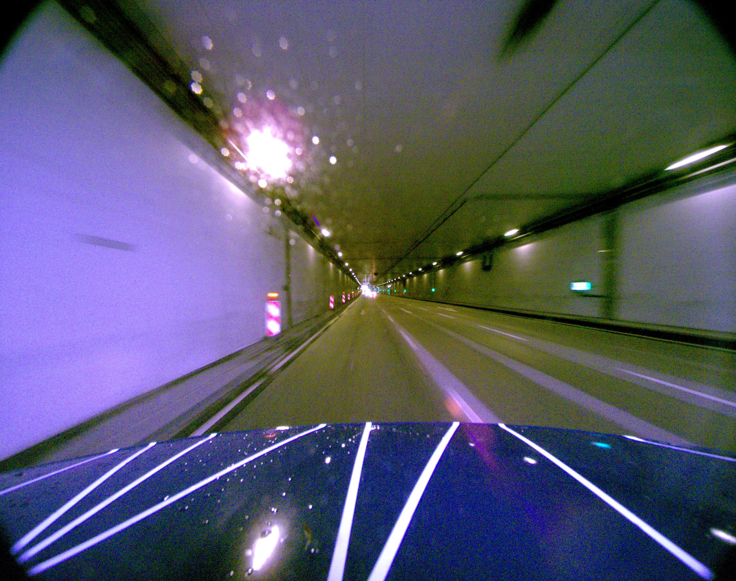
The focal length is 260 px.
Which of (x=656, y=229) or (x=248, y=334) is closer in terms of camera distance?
(x=248, y=334)

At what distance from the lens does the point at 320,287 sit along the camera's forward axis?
17324mm

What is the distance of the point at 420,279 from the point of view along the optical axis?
1782 inches

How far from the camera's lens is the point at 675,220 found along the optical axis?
308 inches

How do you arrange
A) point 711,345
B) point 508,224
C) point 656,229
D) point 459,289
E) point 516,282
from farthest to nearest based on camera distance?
point 459,289, point 516,282, point 508,224, point 656,229, point 711,345

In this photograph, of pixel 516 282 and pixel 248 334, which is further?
pixel 516 282

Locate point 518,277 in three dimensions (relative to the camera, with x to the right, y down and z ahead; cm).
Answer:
(926, -99, 1600)

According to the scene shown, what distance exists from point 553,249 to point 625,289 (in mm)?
4109

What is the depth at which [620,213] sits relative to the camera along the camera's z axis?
951 cm

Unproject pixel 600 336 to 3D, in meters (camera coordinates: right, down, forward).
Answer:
(6.59, 1.22, 7.38)

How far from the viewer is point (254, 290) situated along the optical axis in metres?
7.37

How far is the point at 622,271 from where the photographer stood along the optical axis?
9.51m

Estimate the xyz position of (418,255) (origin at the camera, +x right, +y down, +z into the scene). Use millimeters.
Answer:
(5028, -3882, 26538)

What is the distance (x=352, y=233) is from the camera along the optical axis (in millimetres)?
15059

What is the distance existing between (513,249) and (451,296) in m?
12.7

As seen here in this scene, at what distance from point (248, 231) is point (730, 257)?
12.6 m

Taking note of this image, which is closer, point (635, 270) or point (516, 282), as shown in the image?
point (635, 270)

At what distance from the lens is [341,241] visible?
699 inches

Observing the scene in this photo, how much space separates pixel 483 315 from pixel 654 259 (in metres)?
6.78

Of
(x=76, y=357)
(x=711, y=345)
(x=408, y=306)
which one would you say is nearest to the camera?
(x=76, y=357)

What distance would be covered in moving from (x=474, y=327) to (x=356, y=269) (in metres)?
32.8

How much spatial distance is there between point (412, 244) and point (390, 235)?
435cm

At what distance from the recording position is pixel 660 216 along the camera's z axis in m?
8.22
